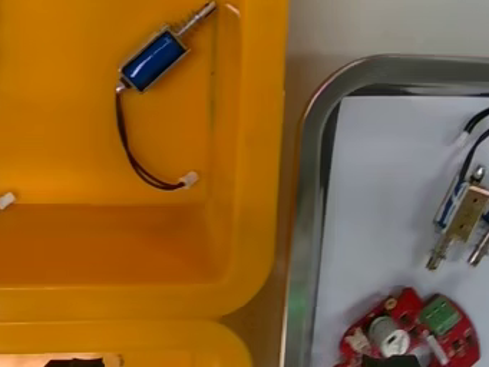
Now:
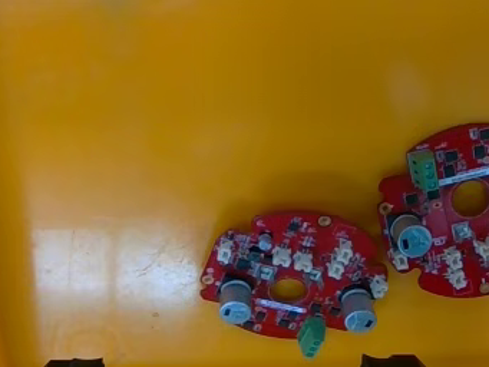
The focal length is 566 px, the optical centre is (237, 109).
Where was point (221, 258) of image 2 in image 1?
out of view
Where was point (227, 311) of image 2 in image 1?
out of view
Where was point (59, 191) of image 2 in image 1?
out of view
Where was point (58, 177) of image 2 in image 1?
out of view
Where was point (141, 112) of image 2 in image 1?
out of view
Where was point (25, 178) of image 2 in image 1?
out of view
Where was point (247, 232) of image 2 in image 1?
out of view
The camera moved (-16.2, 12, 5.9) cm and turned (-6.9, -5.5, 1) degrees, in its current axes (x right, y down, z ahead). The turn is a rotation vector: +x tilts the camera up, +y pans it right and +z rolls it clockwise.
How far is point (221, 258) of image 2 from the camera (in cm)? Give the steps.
Match in image 1: out of view, so can't triangulate
Depth by eye ≈ 27.4 cm
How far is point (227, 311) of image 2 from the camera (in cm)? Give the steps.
Match in image 1: out of view, so can't triangulate
Depth by eye ≈ 28.0 cm
